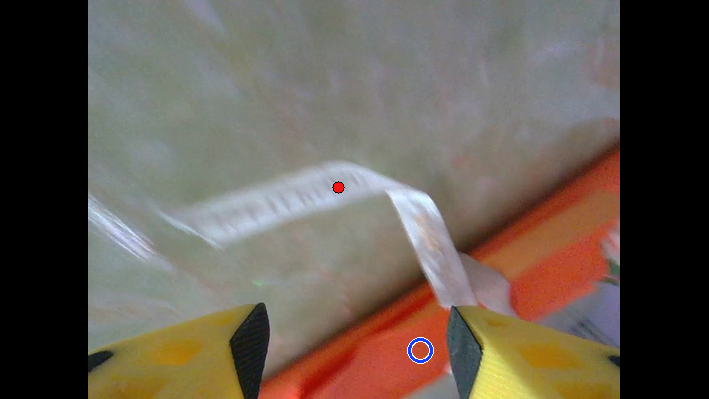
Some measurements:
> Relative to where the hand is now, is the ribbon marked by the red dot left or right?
Should be left.
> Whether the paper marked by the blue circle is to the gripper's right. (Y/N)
Y.
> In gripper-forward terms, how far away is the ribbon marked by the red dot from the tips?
The ribbon marked by the red dot: 10.0 cm.
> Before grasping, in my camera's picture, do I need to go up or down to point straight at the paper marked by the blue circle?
Looks like down.
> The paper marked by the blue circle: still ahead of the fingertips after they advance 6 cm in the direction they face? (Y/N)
Y.
